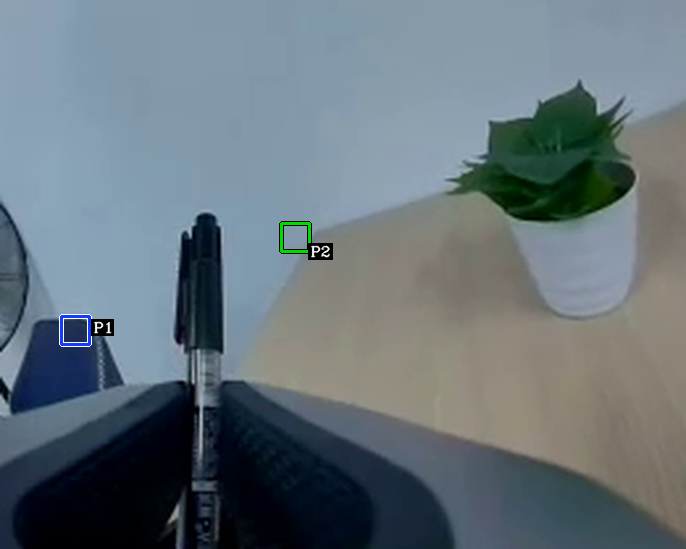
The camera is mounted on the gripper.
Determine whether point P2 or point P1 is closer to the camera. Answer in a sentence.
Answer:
Weighing point P2 against point P1 for camera distance, the nearer is point P1.
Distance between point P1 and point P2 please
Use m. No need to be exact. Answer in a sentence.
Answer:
From point P1 to point P2 it is 0.47m.
